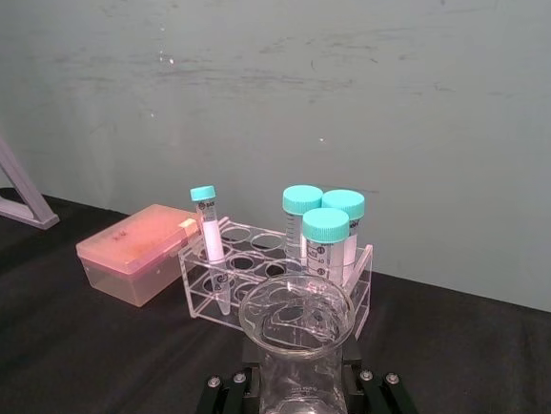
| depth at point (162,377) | 0.300 metres |
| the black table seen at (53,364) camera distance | 0.315 metres |
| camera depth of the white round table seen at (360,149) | white round table not found |
